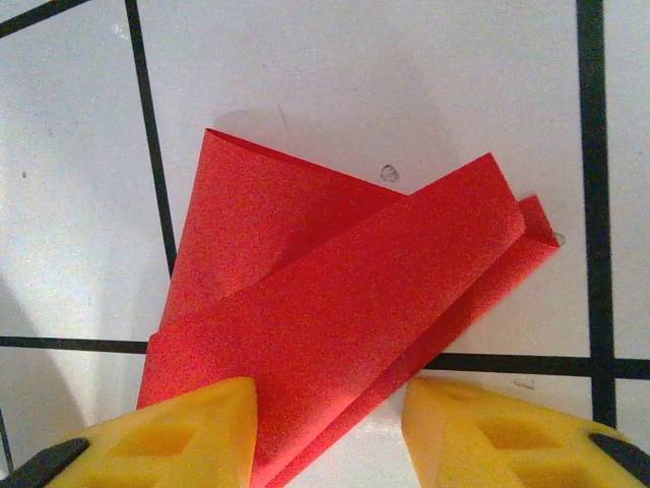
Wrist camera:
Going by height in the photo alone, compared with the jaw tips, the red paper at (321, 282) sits higher.
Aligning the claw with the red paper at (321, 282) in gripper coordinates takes 0.1 inches left and 1.1 inches up.
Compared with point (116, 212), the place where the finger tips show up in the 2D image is lower.
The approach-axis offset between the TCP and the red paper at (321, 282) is 0.2 inches.
